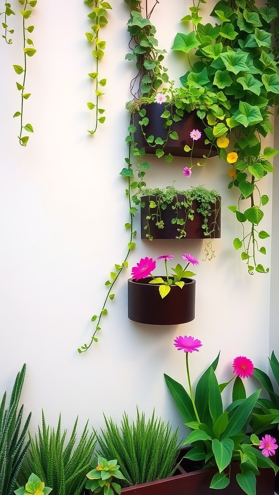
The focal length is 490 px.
> Where along the depth axis is the flower stem seen at x=191, y=390, counting from the camera?
around 1.84 m
> What is the depth value of the dark brown planter seen at x=176, y=126?
around 1.71 m
> Given 2.4 m, is the spiky green plant seen at x=140, y=447 nearer the camera than that? Return a boolean.
true
